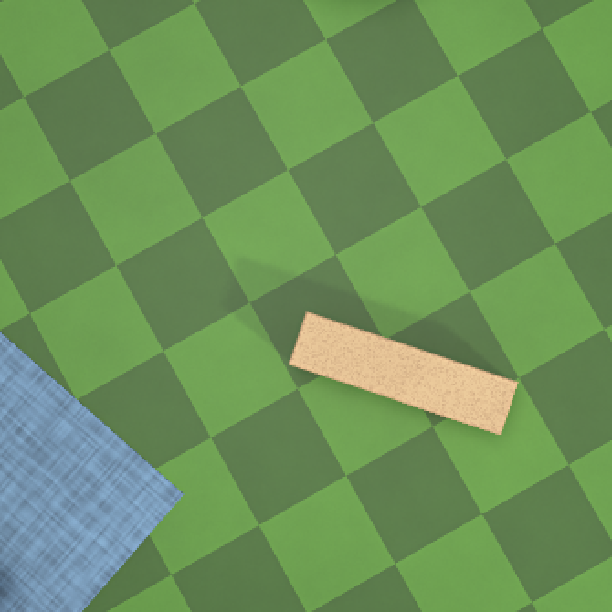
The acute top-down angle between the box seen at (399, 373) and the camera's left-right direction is 19°.
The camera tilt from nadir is 7°.
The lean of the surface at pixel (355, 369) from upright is 90°.
